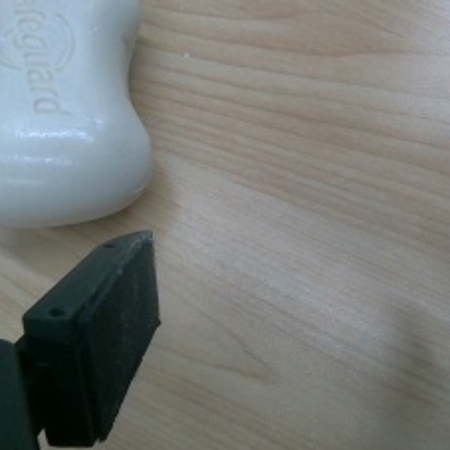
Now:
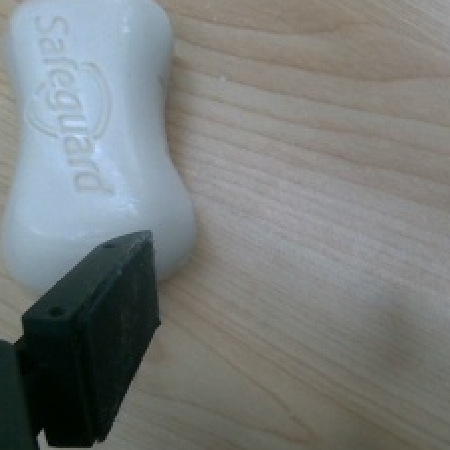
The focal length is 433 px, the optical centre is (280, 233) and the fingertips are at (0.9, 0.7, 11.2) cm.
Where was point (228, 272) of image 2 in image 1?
[187, 217]
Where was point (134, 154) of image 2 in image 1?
[93, 87]
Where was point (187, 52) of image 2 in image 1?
[154, 34]
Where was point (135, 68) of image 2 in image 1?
[100, 22]
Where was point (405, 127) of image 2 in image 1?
[356, 92]
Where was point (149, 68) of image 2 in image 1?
[114, 26]
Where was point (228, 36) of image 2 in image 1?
[193, 22]
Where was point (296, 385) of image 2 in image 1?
[252, 320]
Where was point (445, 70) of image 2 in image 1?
[390, 47]
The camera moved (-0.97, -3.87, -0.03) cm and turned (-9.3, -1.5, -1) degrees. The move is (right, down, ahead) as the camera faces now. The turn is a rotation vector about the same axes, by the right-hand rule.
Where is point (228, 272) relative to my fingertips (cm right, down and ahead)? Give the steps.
Match in image 1: (187, 217)
Lens distortion: small
Corrected for the turn = (187, 217) rotated by (9.3, 1.5, 1) degrees = (198, 144)
Parallax in y = 144 - 272 = -128 px
Pixels from centre = 144 - 233 = -89 px
Depth = (focal length * move down - pixels from centre * move ahead) / parallax = (433 * (-3.87) - (-89) * (-0.03)) / (-128) = (-1675.71 - 2.67) / (-128) = -1678.38 / (-128) = 13.1 cm
Right of the camera = (x - centre x) * depth / focal length = (228 - 280) * 13.1 / 433 = -1.6 cm
Down from the camera = (y - centre y) * depth / focal length = (272 - 233) * 13.1 / 433 = 1.2 cm
Offset = (right, down, depth) - fingertips = (-1.6, 1.2, 13.1) - (0.9, 0.7, 11.2) = (-2.5, 0.5, 1.9) cm
If I closed now, would that point be between the fingertips? no
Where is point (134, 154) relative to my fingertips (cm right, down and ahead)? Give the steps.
Match in image 1: (93, 87)
Lens distortion: small
Corrected for the turn = (93, 87) rotated by (9.3, 1.5, 1) degrees = (97, 2)
Parallax in y = 2 - 154 = -152 px
Pixels from centre = 2 - 233 = -231 px
Depth = (focal length * move down - pixels from centre * move ahead) / parallax = (433 * (-3.87) - (-231) * (-0.03)) / (-152) = (-1675.71 - 6.93) / (-152) = -1682.64 / (-152) = 11.1 cm
Right of the camera = (x - centre x) * depth / focal length = (134 - 280) * 11.1 / 433 = -3.7 cm
Down from the camera = (y - centre y) * depth / focal length = (154 - 233) * 11.1 / 433 = -2.0 cm
Offset = (right, down, depth) - fingertips = (-3.7, -2.0, 11.1) - (0.9, 0.7, 11.2) = (-4.6, -2.7, -0.1) cm
If I closed now, would that point be between the fingertips? no
